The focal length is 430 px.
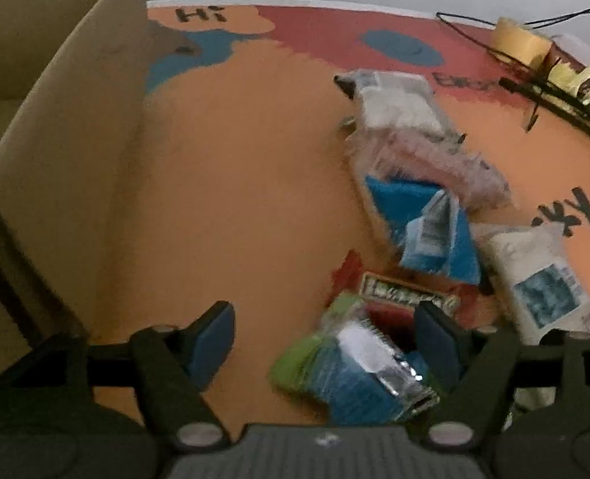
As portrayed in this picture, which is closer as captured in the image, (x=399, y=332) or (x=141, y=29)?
(x=399, y=332)

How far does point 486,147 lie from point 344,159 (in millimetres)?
132

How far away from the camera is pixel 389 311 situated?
0.18 m

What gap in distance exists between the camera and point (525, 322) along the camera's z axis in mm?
173

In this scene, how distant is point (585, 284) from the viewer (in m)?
0.23

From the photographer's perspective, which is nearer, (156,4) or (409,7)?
(156,4)

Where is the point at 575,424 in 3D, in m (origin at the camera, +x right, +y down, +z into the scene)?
(0.045, 0.032, 0.055)

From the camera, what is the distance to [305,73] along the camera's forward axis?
1.117 feet

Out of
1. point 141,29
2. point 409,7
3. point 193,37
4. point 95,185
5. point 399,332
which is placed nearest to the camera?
point 95,185

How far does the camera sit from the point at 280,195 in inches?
9.37

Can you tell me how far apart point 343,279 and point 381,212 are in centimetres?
3.5

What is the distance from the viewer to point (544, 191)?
0.29m

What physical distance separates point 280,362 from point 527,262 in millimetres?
131

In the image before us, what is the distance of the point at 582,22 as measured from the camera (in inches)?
26.75

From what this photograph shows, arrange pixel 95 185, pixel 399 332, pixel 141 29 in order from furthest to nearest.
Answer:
pixel 141 29 > pixel 399 332 > pixel 95 185

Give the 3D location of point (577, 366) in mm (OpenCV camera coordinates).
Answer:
(58, 28, 73)

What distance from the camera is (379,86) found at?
0.24 metres

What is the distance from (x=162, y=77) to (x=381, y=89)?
17.0 cm

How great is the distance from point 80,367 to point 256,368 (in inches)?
3.82

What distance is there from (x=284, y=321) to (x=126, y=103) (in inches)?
5.11

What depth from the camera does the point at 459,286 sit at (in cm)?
18.7

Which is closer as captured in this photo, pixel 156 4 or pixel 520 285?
pixel 520 285

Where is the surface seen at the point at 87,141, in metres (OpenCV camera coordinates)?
(-0.076, -0.034, 0.139)
